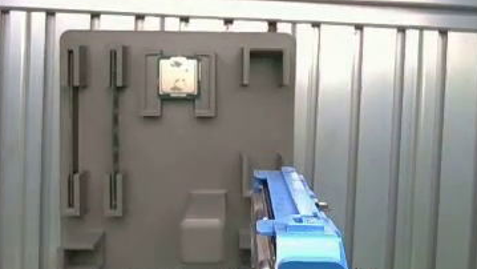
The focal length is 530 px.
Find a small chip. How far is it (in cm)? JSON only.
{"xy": [178, 77], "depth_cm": 45.7}
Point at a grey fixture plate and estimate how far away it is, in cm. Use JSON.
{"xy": [174, 164], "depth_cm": 47.1}
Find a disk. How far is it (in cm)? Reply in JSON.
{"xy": [294, 219], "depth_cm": 16.5}
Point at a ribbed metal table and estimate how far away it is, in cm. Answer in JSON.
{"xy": [473, 179], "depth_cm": 49.6}
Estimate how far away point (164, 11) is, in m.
0.47
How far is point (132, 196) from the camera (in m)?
0.47
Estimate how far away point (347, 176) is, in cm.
48.9
